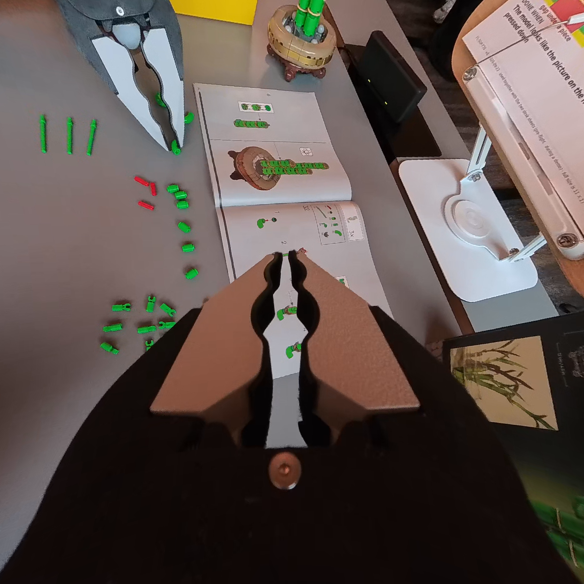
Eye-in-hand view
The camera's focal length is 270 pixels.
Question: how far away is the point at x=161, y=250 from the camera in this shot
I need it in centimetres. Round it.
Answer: about 28 centimeters

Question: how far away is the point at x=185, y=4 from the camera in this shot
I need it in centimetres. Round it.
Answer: about 38 centimeters

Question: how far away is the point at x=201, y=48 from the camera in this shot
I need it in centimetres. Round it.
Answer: about 38 centimeters

